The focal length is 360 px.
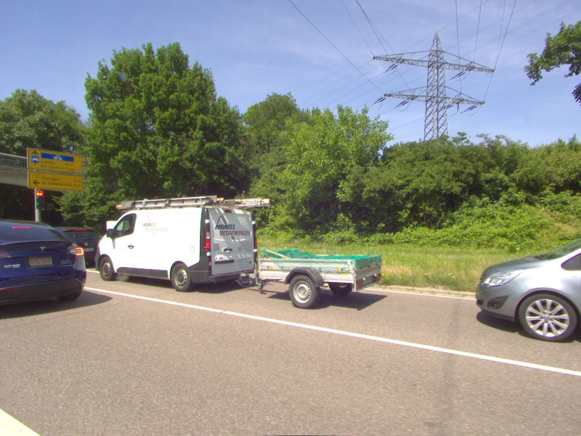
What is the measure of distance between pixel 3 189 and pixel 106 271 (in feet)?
122

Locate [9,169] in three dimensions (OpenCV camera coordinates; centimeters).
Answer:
(-2293, -382, 2996)

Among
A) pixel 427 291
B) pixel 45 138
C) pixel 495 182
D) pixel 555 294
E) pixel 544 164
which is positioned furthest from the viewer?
pixel 45 138

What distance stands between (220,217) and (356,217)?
12.6 meters

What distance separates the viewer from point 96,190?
90.6 ft

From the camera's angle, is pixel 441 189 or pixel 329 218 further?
pixel 329 218

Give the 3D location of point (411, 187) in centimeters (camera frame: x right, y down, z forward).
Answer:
(600, -145, 1748)

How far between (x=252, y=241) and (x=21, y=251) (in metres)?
4.74

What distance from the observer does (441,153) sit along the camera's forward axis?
18.3 m

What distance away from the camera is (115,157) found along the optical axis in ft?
88.9

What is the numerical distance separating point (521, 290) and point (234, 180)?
2519cm

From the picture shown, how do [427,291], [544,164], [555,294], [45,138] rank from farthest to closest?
[45,138]
[544,164]
[427,291]
[555,294]

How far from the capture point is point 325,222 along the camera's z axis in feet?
68.9

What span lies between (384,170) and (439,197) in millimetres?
3333

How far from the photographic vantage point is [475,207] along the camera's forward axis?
18273 millimetres

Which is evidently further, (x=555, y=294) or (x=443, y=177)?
(x=443, y=177)

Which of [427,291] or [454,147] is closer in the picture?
[427,291]

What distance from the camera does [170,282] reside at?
9723 millimetres

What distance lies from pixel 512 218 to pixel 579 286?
45.6 feet

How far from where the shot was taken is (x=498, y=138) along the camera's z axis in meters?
17.9

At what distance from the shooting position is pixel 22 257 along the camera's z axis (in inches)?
238

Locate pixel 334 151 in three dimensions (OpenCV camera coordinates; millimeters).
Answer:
(2419, -3513, 19692)

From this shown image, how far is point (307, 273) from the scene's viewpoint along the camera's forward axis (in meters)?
6.46
